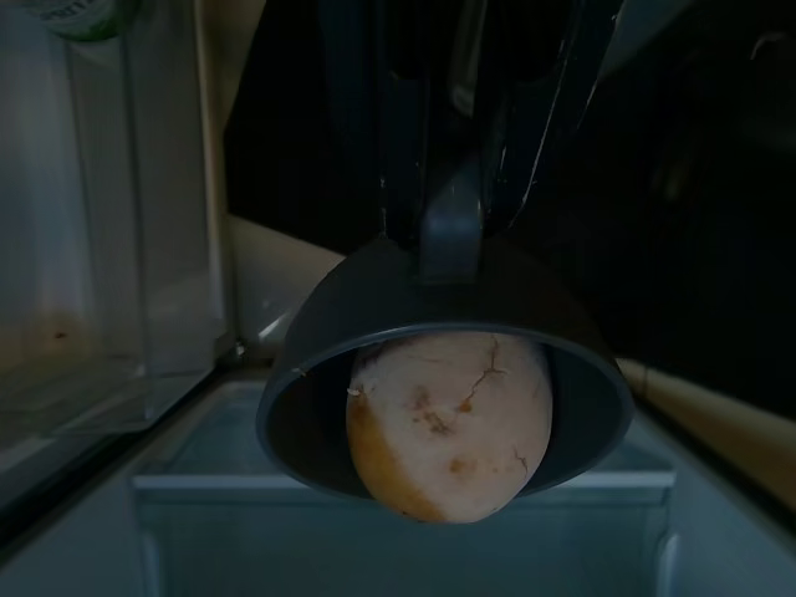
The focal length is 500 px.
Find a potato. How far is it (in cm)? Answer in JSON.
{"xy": [449, 413], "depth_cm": 10.1}
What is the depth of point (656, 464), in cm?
40.3
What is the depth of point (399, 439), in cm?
10.5
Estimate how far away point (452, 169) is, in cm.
7.6
